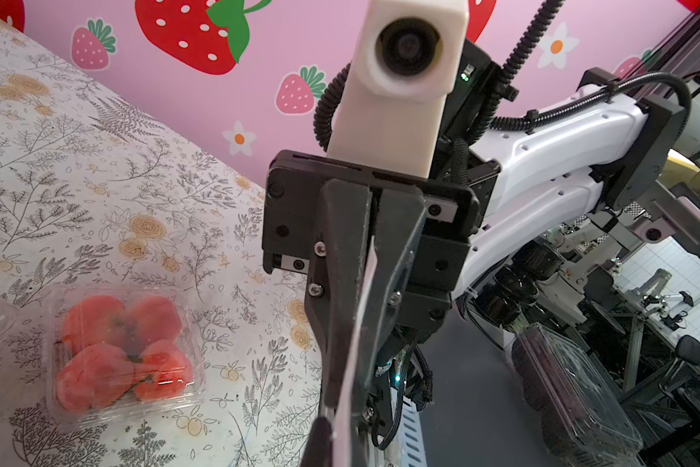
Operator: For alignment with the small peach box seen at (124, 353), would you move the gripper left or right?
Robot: Left.
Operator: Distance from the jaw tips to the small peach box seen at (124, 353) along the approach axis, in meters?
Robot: About 0.123 m.
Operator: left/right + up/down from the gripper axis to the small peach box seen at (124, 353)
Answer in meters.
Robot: 0.146 m left, then 0.099 m down.
